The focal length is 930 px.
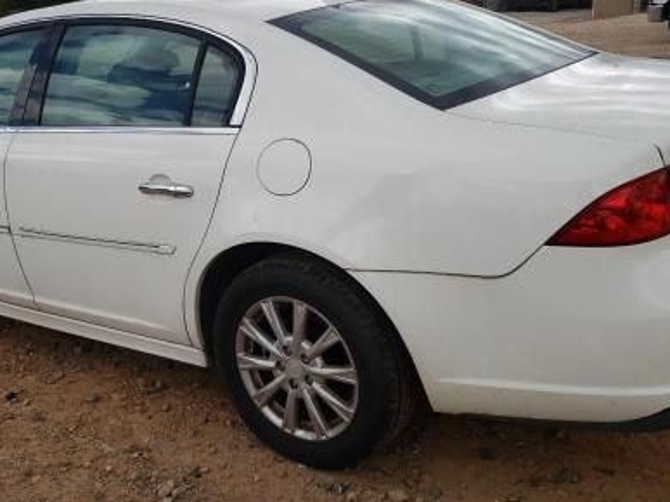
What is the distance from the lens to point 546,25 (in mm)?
27552

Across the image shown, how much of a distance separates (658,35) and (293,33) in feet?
56.9

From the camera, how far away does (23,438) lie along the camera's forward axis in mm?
3464

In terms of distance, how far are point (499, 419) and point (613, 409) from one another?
35 cm

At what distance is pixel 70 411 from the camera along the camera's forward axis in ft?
12.0

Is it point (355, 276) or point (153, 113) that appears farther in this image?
point (153, 113)

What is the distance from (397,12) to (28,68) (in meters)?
1.52

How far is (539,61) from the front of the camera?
3.49 m

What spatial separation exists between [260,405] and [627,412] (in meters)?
1.22

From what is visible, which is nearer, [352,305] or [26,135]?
[352,305]

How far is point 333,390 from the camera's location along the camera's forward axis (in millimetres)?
3058

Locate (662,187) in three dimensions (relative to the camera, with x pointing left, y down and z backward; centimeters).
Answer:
(-87, -17, -253)

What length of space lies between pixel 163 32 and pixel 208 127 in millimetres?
506

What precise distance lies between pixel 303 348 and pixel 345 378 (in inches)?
6.7

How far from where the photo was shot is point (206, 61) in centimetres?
324

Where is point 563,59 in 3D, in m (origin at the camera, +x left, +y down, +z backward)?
(-0.88, -0.74, -3.61)

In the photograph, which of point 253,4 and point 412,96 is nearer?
point 412,96

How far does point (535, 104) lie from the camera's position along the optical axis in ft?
9.56

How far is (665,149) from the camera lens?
2.55 meters

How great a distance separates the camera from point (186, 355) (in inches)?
134

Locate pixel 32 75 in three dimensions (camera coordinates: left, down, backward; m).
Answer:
(1.24, -0.72, -3.69)
